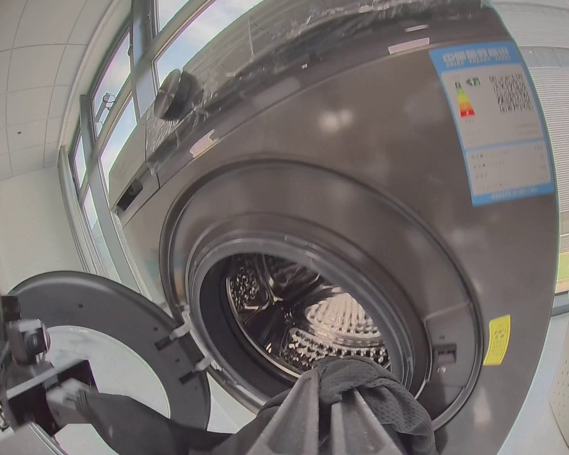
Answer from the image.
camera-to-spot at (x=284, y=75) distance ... 153 mm
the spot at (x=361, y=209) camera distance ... 156 mm
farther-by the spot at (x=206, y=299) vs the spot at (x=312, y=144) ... 164 mm
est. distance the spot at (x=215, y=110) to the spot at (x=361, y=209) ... 163 mm
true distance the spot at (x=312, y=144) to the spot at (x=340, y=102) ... 37 mm
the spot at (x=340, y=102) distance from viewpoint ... 140 mm
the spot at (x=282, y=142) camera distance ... 171 mm
